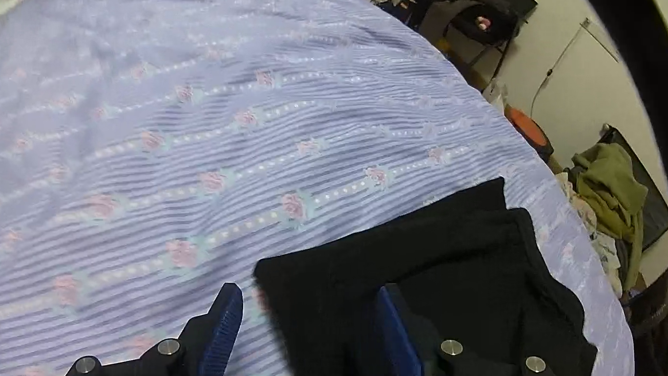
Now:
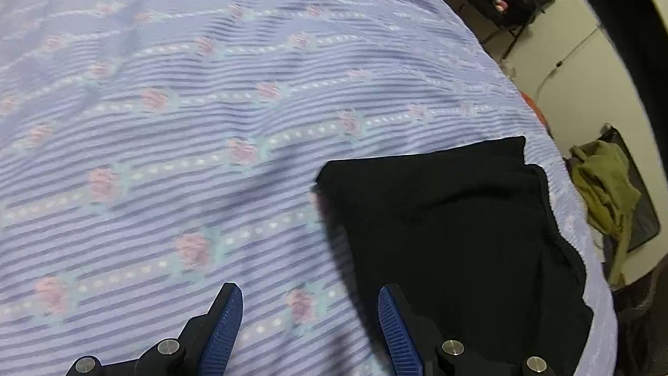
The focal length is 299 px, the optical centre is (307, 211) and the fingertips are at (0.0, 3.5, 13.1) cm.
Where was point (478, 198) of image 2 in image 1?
[450, 262]
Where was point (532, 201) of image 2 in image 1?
[514, 254]
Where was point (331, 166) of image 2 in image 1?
[264, 265]
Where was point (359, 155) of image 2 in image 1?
[302, 241]
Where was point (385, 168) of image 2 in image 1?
[330, 253]
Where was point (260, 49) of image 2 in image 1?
[206, 135]
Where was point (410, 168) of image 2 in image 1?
[362, 247]
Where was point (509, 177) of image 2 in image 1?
[483, 233]
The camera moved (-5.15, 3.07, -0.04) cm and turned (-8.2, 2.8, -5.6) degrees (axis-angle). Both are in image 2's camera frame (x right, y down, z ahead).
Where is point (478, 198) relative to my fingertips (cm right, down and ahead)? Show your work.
In image 1: (450, 262)
Lens distortion: too large to triangulate
Depth ≈ 21.9 cm
Right of the camera ≈ 14.2 cm
Down from the camera ≈ -1.1 cm
From the fingertips = (right, down, depth) − fingertips = (14.2, -1.1, 21.9) − (0.0, 3.5, 13.1) = (14.2, -4.6, 8.8) cm
Between the fingers? no
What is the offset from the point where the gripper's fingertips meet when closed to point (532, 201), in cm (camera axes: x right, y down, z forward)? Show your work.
In image 1: (514, 254)
Lens distortion: too large to triangulate
Depth ≈ 24.5 cm
Right of the camera ≈ 23.2 cm
Down from the camera ≈ -1.0 cm
From the fingertips = (right, down, depth) − fingertips = (23.2, -1.0, 24.5) − (0.0, 3.5, 13.1) = (23.2, -4.5, 11.4) cm
Between the fingers? no
